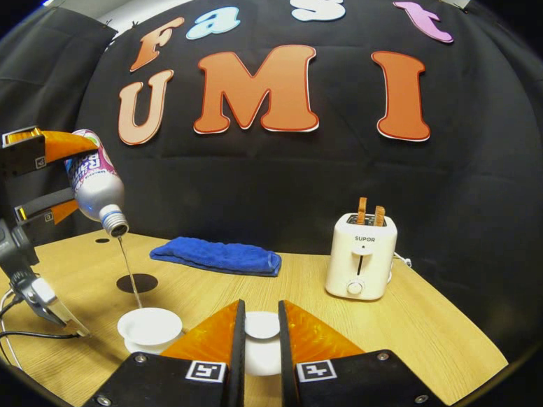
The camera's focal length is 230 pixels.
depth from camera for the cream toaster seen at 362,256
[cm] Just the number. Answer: 35.3
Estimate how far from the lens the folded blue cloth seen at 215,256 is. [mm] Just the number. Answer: 553
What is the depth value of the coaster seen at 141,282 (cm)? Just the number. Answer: 40.6
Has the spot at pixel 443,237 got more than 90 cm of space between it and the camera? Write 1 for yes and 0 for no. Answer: 0
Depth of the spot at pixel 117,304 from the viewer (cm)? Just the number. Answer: 30.1
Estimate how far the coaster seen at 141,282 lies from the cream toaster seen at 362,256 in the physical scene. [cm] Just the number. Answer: 45.6
